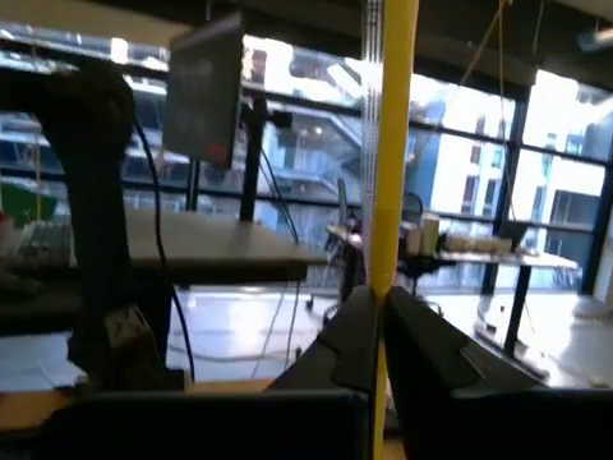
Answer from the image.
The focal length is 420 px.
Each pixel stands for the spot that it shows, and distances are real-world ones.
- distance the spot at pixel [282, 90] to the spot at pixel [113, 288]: 10.2ft
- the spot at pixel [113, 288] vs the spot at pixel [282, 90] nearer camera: the spot at pixel [113, 288]
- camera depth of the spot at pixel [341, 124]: 11.5ft
